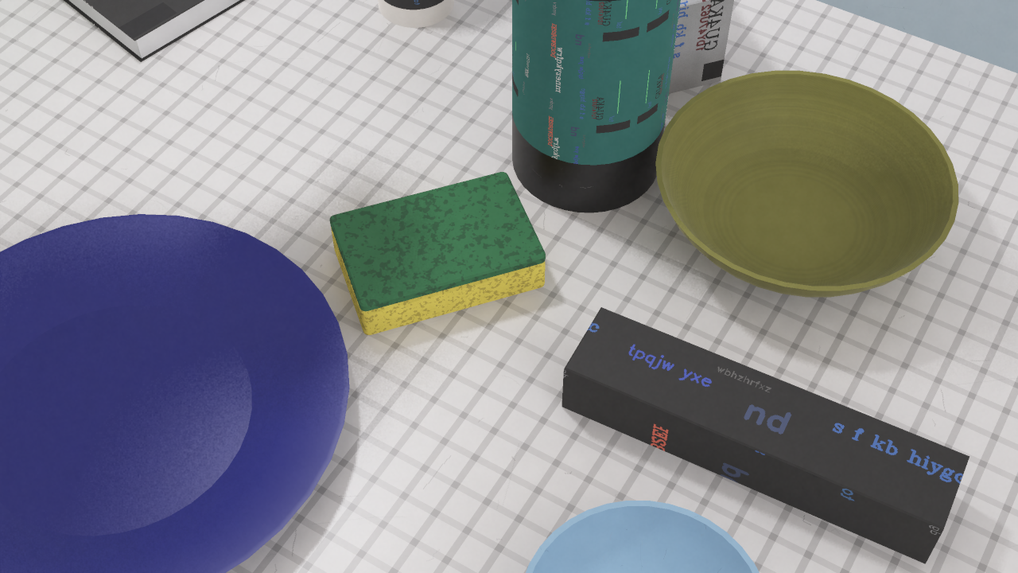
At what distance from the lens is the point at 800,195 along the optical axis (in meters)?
0.775

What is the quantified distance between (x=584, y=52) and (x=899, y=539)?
0.924 ft

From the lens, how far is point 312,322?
0.702 m

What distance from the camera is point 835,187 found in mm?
779

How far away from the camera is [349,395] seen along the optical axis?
695mm

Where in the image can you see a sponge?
[437,252]

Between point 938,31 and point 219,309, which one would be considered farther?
point 938,31

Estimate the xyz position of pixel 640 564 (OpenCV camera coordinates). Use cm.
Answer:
(6.2, 13.0, 62.9)

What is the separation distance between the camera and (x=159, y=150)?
80.3 cm

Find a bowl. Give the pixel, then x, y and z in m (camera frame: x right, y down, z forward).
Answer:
(806, 182), at (0.174, -0.060, 0.782)

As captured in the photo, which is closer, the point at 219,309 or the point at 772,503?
the point at 772,503

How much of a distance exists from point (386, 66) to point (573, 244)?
7.32 inches

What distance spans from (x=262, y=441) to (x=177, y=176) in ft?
0.658

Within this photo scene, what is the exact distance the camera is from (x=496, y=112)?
2.701 feet

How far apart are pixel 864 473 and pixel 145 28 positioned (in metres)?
0.515

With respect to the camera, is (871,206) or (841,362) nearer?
(841,362)

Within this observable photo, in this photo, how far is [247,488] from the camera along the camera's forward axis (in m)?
0.649

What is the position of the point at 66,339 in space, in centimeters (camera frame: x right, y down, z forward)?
(-23.5, 2.8, 71.2)

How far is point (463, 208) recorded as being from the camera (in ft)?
2.418
